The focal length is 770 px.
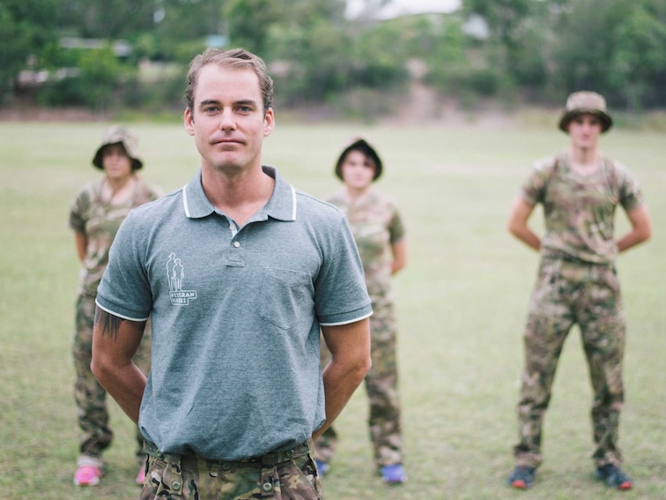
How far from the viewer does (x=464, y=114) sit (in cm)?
6334

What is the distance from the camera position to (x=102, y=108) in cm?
6125

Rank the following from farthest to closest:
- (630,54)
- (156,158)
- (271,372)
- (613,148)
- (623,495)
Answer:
(630,54)
(613,148)
(156,158)
(623,495)
(271,372)

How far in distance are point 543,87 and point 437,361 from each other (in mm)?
63115

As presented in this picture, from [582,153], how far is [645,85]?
197 feet

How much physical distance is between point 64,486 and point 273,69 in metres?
65.3

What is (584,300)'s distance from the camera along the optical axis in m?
4.91

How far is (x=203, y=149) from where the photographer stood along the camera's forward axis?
96.3 inches

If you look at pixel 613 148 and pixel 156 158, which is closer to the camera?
pixel 156 158

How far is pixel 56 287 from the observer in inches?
405

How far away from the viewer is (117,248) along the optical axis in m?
2.44

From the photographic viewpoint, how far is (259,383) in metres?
2.37

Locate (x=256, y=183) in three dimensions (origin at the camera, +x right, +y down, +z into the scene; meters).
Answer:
(-0.25, -0.22, 2.52)

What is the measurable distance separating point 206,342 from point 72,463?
3393mm

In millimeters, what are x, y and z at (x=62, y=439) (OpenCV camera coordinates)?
(-1973, 1380, 5634)

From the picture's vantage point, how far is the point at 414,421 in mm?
6298

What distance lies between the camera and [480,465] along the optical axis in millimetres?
5391

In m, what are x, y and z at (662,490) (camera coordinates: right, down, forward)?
(2.12, 1.55, 4.90)

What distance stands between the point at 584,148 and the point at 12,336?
6052 mm

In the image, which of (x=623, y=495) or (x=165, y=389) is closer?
(x=165, y=389)

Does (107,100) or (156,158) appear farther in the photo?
(107,100)

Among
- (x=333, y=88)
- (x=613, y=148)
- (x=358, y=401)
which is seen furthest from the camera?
(x=333, y=88)

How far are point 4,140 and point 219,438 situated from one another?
106 feet
